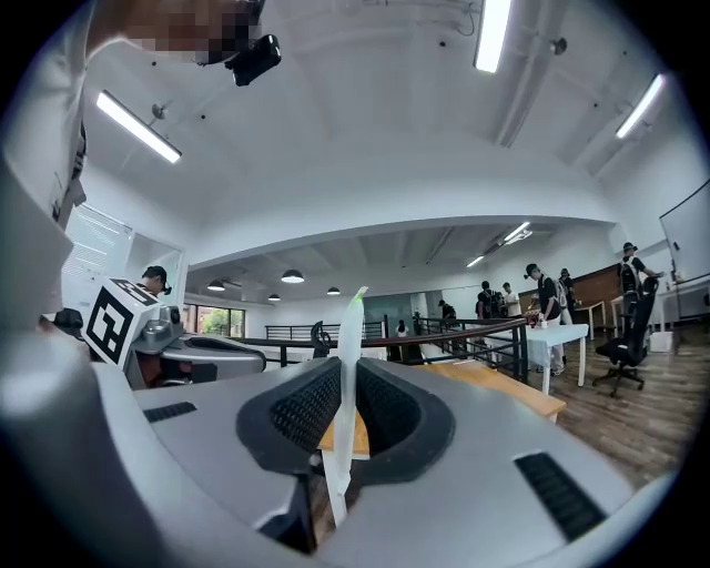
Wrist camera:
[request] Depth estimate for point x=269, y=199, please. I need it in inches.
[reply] 87.7 in.
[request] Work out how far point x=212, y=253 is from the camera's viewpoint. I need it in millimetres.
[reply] 2281 mm.
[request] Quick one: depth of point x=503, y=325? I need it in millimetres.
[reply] 1379 mm.
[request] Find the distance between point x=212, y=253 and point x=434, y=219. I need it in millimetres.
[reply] 3293 mm.
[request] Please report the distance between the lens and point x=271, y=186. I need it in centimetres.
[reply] 227.7 cm.
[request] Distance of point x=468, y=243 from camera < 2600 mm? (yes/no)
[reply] No.
